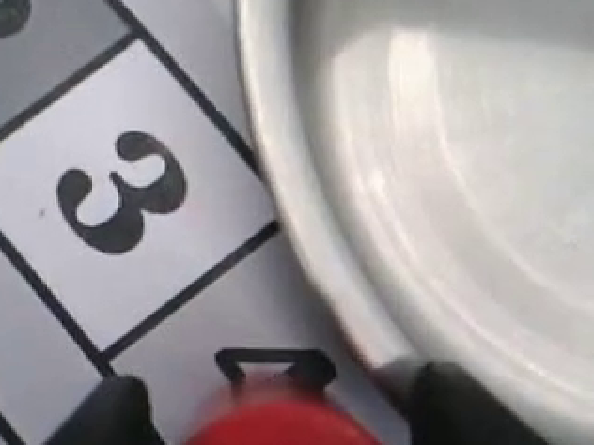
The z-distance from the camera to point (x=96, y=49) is 177 millimeters.
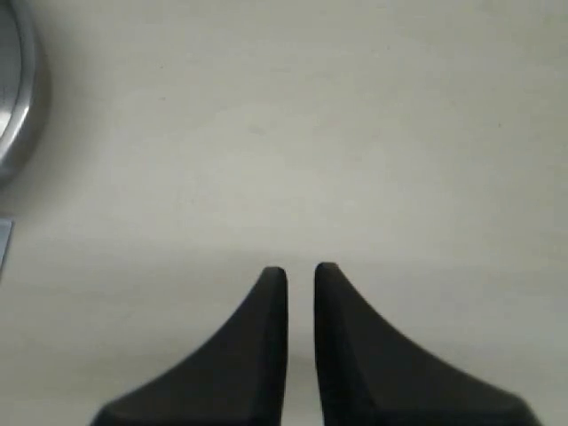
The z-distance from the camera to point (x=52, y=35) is 270 millimeters.
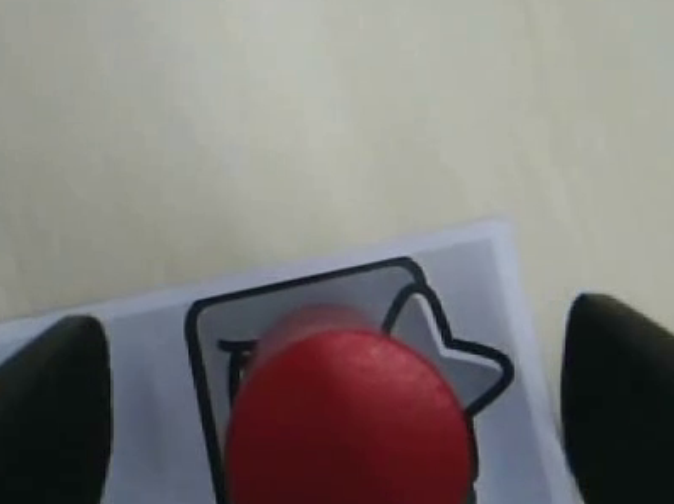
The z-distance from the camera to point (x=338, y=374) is 118 millimeters.
